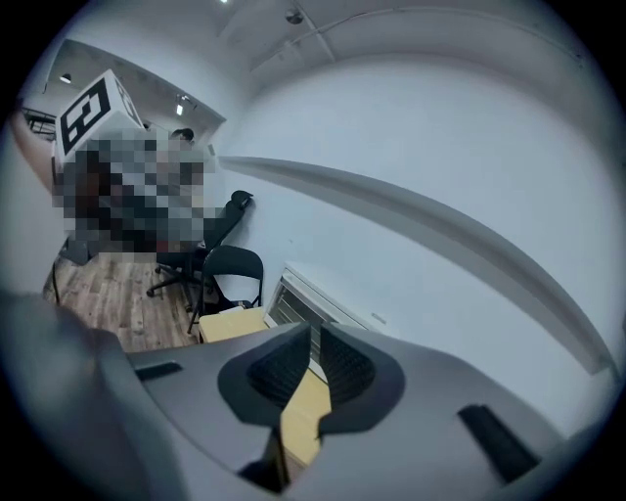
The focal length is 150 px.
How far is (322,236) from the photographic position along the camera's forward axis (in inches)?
36.91

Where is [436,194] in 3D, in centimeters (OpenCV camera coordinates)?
(51.4, -23.8, 50.6)

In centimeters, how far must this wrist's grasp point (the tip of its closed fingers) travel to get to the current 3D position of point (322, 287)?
34.8

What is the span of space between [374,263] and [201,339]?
1.131 m

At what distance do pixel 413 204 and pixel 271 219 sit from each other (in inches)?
40.65

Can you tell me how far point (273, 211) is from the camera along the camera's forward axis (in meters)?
1.209

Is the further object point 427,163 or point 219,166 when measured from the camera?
point 219,166

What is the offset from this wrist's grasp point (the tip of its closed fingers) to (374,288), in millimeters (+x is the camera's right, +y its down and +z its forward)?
(310, 148, 626)

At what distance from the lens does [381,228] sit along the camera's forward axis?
2.505 feet

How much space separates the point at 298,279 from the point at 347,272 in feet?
1.376

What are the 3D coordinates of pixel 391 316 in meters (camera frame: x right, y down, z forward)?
(0.381, 0.338, 0.663)

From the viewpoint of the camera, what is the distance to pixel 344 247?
852mm

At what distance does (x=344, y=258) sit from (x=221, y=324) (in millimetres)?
674

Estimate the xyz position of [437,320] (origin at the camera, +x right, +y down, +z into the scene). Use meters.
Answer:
(0.582, 0.340, 0.551)

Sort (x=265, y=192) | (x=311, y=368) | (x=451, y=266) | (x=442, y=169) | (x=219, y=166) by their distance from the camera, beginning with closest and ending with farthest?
1. (x=311, y=368)
2. (x=442, y=169)
3. (x=451, y=266)
4. (x=265, y=192)
5. (x=219, y=166)

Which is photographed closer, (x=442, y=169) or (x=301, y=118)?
(x=442, y=169)

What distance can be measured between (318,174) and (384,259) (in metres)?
0.745

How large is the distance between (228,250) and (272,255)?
33.9 centimetres

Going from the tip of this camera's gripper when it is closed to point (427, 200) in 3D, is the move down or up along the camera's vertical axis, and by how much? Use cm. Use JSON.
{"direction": "up", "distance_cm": 27.3}

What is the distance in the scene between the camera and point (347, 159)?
752 millimetres

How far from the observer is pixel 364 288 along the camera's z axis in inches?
29.84

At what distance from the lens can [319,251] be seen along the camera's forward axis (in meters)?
0.930

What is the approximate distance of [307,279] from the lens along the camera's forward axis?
17.99 inches

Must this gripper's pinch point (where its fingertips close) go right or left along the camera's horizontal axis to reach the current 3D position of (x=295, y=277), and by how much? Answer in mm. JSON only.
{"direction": "left", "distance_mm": 60}

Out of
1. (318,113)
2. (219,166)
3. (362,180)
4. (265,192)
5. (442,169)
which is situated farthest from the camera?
(219,166)

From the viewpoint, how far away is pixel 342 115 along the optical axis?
2.719ft

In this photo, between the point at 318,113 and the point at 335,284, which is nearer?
the point at 335,284
